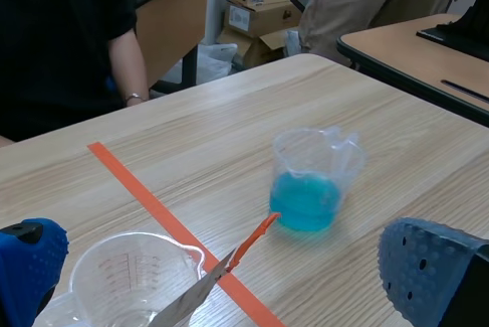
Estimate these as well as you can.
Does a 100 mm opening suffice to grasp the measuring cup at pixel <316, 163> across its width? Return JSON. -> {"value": true}
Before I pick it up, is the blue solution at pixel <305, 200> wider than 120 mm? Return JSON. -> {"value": false}
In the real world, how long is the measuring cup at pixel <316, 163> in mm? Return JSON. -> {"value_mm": 113}
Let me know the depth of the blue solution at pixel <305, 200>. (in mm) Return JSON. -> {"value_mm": 407}
